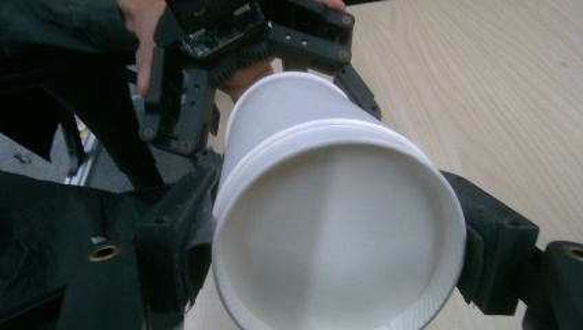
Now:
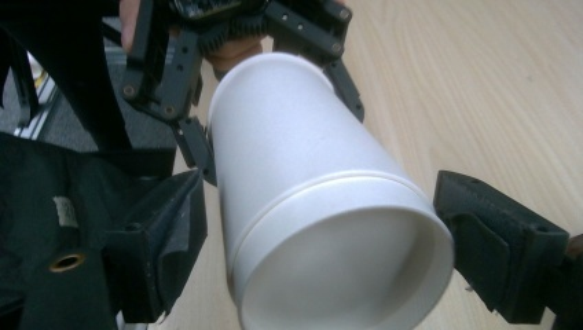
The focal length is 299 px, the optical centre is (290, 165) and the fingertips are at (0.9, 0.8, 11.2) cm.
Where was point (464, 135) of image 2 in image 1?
[495, 132]
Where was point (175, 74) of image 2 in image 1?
[189, 111]
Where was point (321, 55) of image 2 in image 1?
[329, 64]
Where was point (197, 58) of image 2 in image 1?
[209, 92]
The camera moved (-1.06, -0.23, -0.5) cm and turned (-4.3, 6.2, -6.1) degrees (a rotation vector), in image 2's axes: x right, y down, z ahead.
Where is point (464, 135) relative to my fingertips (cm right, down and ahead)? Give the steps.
Same point in image 1: (495, 132)
Lens distortion: small
Corrected for the turn = (495, 132) rotated by (4.3, -6.2, 6.1) degrees = (455, 131)
Disparity in x = 455 - 464 = -9 px, too small to triangulate
Depth by eye ~ 29.6 cm
Right of the camera ~ 17.4 cm
Down from the camera ~ -3.0 cm
Offset = (right, down, depth) - fingertips = (17.4, -3.0, 29.6) - (0.9, 0.8, 11.2) = (16.5, -3.8, 18.4) cm
Between the fingers? no
